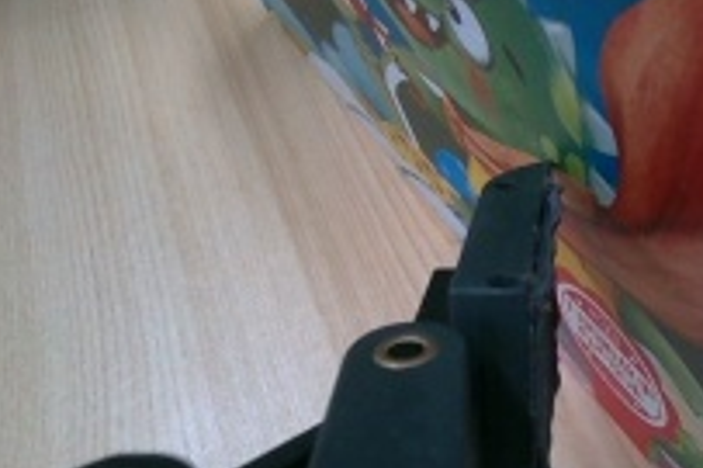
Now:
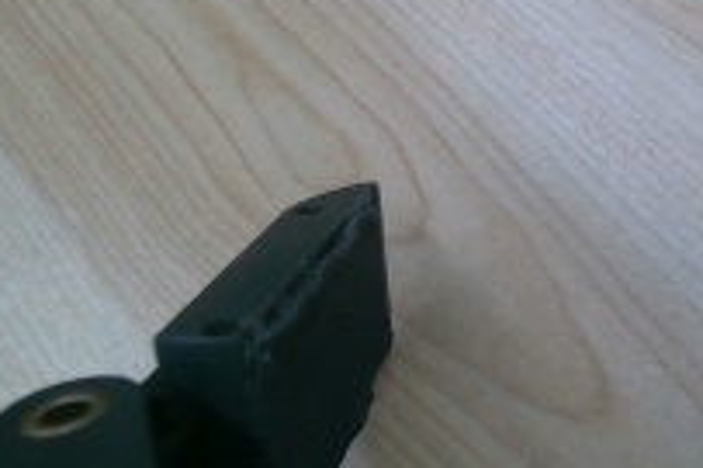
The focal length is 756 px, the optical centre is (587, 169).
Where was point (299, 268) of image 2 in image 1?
on the gripper
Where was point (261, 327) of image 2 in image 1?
on the gripper
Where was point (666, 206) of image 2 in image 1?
out of view
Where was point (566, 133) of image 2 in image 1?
out of view
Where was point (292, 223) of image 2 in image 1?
on the gripper
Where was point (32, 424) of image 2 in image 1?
on the gripper
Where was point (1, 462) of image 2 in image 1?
on the gripper
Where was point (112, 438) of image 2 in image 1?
on the gripper
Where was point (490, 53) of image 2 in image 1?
out of view
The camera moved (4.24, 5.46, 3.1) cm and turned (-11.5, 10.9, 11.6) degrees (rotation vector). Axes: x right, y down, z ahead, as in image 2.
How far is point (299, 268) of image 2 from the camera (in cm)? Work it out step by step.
Match in image 1: it moves with the camera, so can't triangulate
Depth by eye ~ 6.9 cm
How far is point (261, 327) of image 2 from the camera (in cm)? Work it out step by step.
Match in image 1: it moves with the camera, so can't triangulate
Depth by eye ~ 6.1 cm
